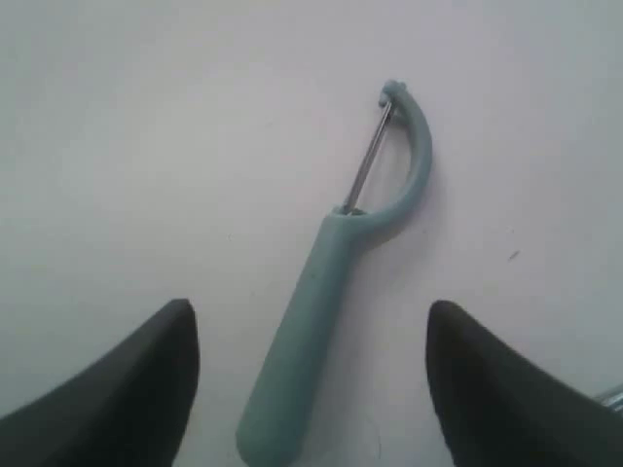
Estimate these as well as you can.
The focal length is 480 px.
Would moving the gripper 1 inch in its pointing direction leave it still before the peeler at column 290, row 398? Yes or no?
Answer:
Yes.
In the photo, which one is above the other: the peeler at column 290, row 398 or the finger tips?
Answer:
The finger tips.
